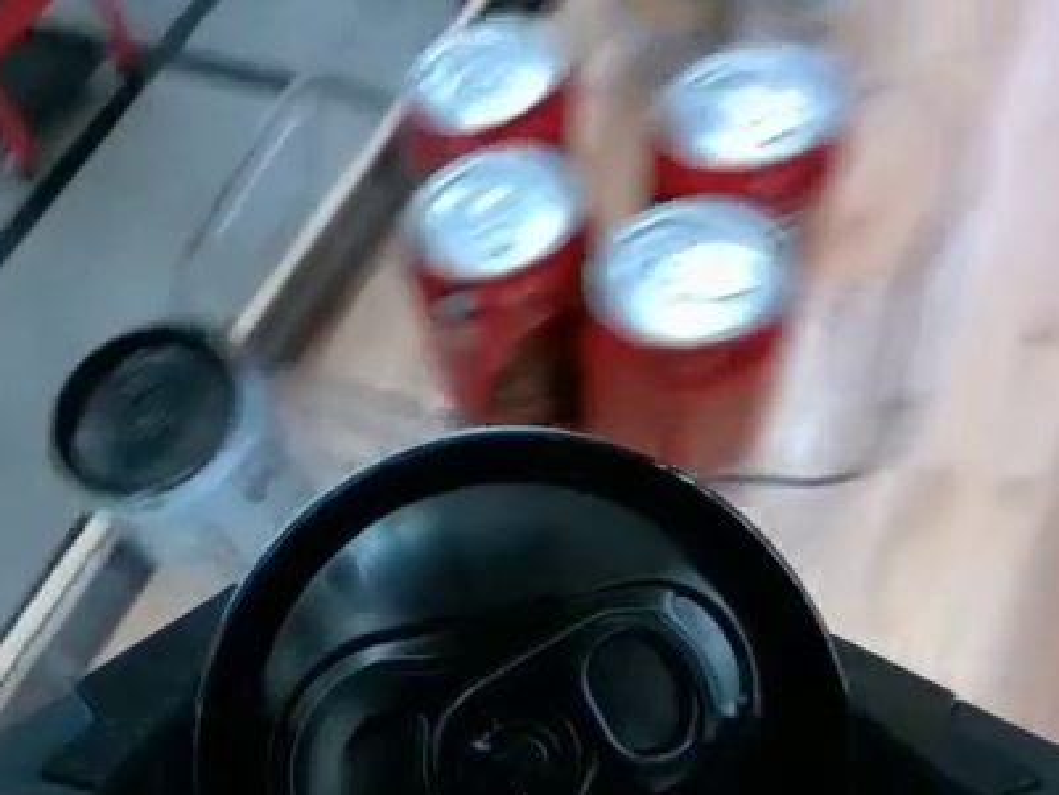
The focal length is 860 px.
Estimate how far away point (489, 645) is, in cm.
7.8
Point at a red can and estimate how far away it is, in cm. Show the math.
Pixel: (751, 106)
Edge pixels: (657, 112), (838, 138)
Size in pixels = √((838 - 657)² + (138 - 112)²) = 183 px
Real size ≈ 5.6 cm
Depth = focal length · real size / size in pixels = 860 · 5.6 / 183 = 26.3 cm
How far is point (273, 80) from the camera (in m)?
1.877
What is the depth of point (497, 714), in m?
0.076
